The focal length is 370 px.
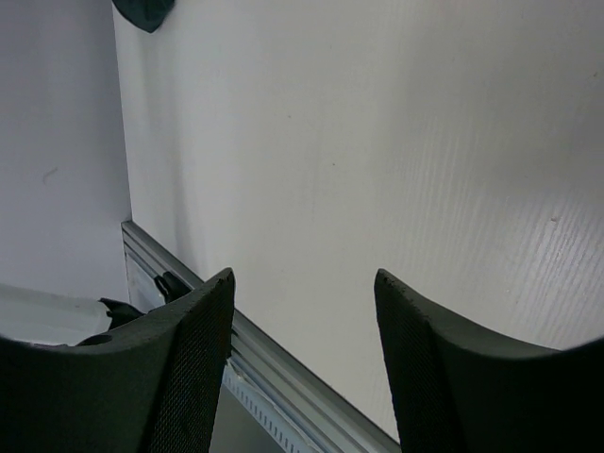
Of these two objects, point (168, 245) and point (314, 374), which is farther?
point (168, 245)

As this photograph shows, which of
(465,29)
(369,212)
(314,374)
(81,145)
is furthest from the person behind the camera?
(81,145)

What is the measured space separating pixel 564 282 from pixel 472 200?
0.076 meters

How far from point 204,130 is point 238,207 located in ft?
0.391

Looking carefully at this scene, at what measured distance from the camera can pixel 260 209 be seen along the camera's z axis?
0.432 m

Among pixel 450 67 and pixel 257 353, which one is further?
pixel 257 353

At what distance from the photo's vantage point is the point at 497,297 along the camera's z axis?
25.0 centimetres

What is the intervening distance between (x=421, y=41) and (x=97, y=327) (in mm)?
499

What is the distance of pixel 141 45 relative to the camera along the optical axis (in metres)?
0.568

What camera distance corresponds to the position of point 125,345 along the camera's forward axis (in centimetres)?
6.6

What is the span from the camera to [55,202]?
65.5 centimetres

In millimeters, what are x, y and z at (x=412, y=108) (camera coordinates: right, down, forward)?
(78, -90, 266)

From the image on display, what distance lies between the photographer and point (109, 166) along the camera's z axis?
69.9 cm

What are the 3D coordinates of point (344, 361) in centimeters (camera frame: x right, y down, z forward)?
(3.9, 14.3, 38.0)

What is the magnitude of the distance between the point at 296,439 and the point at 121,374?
496mm

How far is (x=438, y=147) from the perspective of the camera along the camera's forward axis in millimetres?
258

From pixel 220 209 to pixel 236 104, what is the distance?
148 mm

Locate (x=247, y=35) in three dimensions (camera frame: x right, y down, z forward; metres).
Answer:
(-0.066, -0.208, 0.380)

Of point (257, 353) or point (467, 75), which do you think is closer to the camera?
point (467, 75)

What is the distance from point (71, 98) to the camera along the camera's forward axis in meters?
0.615

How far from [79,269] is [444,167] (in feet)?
2.471

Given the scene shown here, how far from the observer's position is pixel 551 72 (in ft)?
0.658

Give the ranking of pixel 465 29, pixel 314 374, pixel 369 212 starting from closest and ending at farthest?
pixel 465 29, pixel 369 212, pixel 314 374
